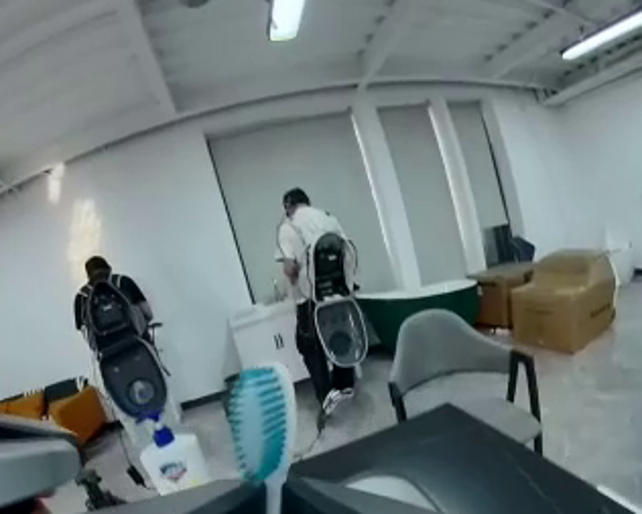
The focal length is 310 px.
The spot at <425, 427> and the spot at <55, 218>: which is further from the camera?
the spot at <55, 218>
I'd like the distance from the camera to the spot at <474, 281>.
3.01m
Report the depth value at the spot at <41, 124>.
2.05m
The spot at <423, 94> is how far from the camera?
3.61m
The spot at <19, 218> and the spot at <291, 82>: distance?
3.13m
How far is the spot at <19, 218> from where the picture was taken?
2.39m
